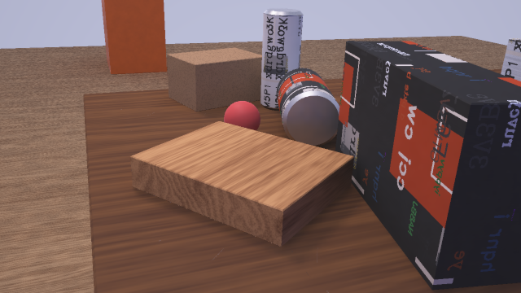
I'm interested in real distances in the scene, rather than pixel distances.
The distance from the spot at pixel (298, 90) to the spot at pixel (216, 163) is 16.0 cm.
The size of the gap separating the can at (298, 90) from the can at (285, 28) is 1.4 cm.
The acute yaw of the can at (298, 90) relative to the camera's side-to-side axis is 88 deg.
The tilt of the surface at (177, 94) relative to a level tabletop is 90 deg.
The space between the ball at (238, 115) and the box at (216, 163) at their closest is 2.2 cm.
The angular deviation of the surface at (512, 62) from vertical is 0 deg.
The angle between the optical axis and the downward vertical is 68 deg.
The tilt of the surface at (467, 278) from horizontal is 90 deg.
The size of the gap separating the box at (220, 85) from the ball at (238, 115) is 8.9 cm.
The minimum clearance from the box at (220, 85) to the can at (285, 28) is 1.1 cm.
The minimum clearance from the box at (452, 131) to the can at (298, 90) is 3.1 cm.
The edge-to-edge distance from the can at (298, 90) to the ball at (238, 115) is 2.4 cm.
